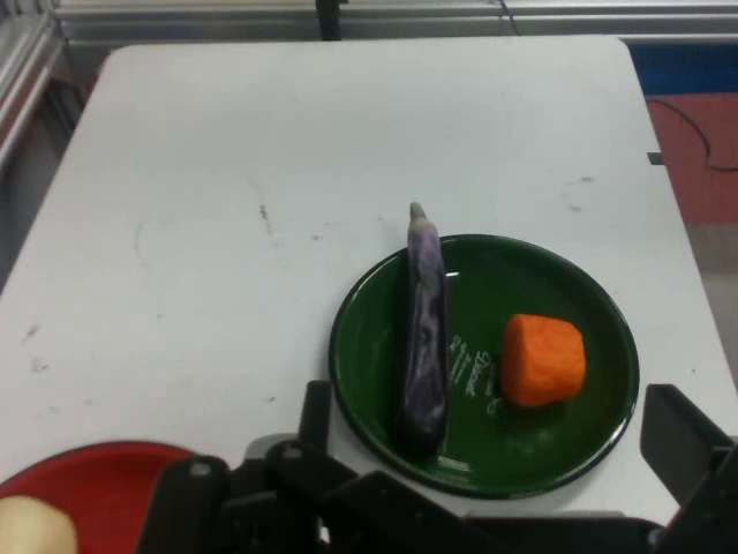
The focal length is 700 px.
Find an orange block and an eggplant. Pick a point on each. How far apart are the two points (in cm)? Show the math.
Orange block: at (544, 359), depth ≈ 47.4 cm
Eggplant: at (422, 330), depth ≈ 51.0 cm
Gap across the image ≈ 8.2 cm
Depth gap = 51.0 − 47.4 = 3.6 cm
Straight-line distance = √(gap across the image² + depth gap²) = √(8.2² + 3.6²) = 9.0 cm
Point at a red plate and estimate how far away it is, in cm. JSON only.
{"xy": [111, 479], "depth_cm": 46.9}
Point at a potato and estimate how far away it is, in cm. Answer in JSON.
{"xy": [32, 528], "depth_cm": 41.4}
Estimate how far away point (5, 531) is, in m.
0.405
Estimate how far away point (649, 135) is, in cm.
69.6
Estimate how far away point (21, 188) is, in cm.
97.8
